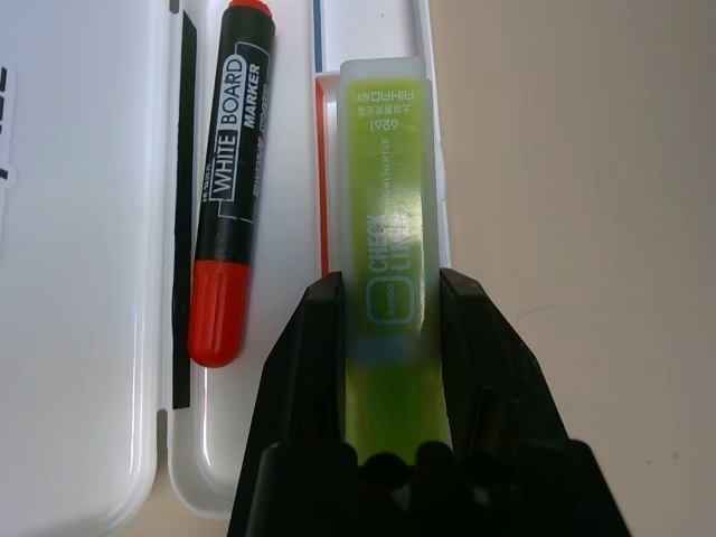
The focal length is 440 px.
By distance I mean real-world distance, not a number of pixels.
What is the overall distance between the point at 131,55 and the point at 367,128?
0.089m

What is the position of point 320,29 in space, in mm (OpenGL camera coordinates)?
(-14, 88, -161)

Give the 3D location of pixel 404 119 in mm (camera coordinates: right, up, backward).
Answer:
(13, 41, -122)

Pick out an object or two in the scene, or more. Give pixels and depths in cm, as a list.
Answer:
- green highlighter [386, 239]: 11.2 cm

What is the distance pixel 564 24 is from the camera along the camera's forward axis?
15.3 centimetres

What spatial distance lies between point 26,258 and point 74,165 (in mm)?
31

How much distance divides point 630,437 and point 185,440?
135mm

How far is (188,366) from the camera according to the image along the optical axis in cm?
14.0

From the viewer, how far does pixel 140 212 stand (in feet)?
0.467

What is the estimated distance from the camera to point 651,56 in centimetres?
14.8

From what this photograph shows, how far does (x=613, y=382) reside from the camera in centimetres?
13.3

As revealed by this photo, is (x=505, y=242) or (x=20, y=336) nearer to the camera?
(x=20, y=336)

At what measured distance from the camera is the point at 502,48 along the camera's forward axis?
0.154m

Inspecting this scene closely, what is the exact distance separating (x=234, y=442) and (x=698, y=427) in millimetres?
139

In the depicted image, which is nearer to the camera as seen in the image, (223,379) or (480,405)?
(480,405)

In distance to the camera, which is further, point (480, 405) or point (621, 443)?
point (621, 443)

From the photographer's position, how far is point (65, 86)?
12.9cm

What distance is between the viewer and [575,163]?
14.5 centimetres
